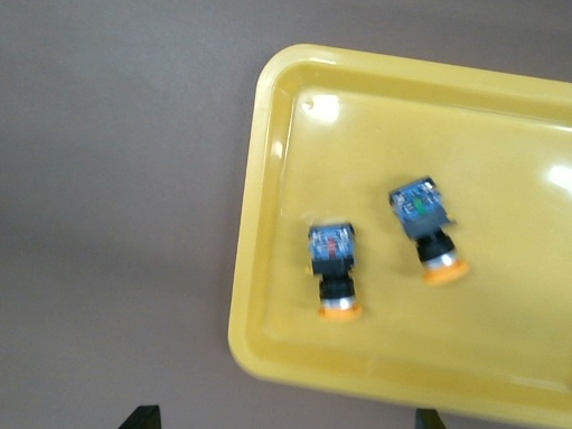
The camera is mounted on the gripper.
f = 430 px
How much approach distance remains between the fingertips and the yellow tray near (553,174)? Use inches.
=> It's 7.5 inches.
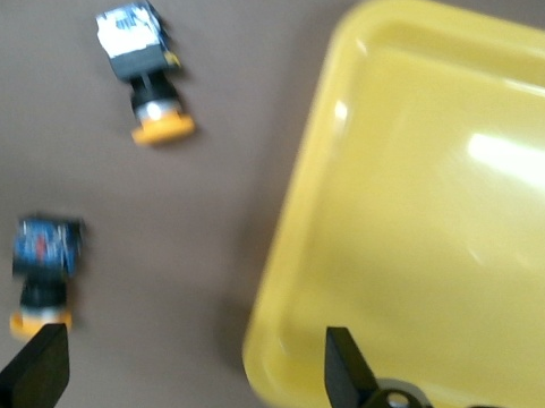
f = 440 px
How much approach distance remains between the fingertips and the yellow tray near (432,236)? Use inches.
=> It's 5.0 inches.
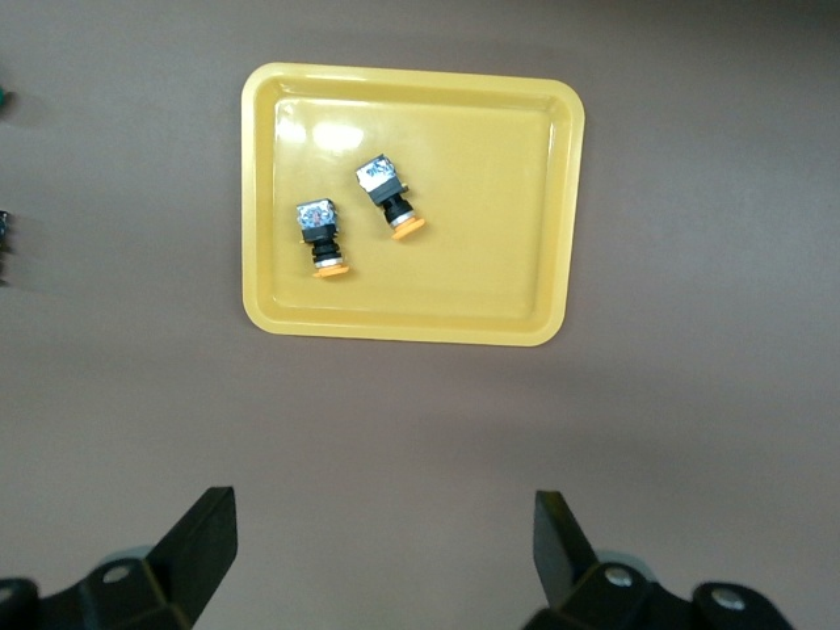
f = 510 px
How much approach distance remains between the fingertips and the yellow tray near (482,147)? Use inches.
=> It's 15.1 inches.
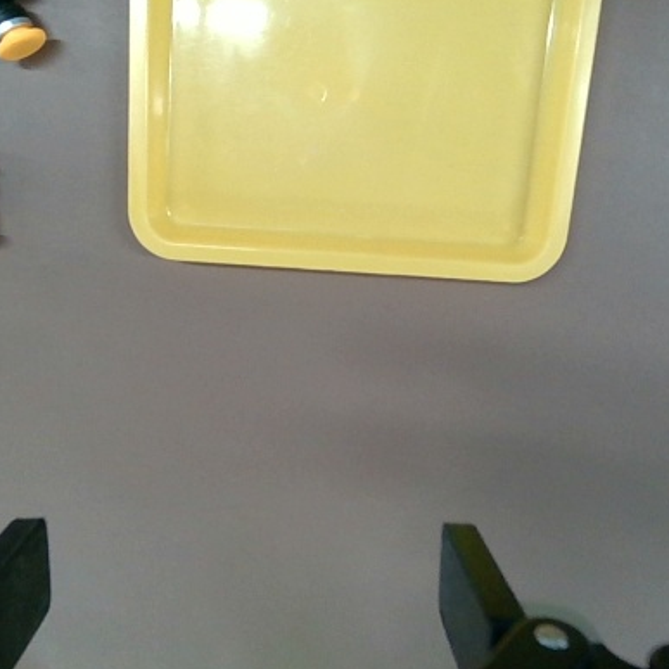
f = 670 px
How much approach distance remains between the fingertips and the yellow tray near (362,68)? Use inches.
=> It's 14.4 inches.
